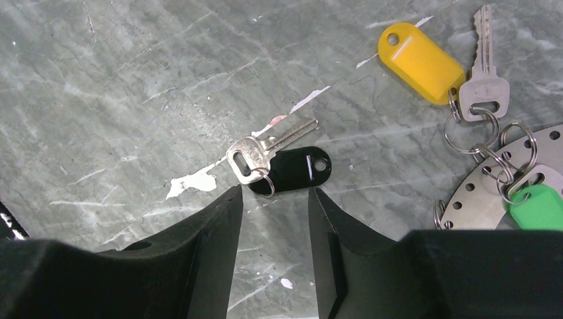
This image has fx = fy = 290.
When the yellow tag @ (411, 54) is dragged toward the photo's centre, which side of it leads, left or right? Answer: left
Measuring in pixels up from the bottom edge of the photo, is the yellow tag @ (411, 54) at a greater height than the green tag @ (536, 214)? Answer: yes
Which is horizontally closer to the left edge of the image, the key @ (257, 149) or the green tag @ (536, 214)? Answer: the key
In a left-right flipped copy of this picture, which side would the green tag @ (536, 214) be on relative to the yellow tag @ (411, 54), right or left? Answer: left
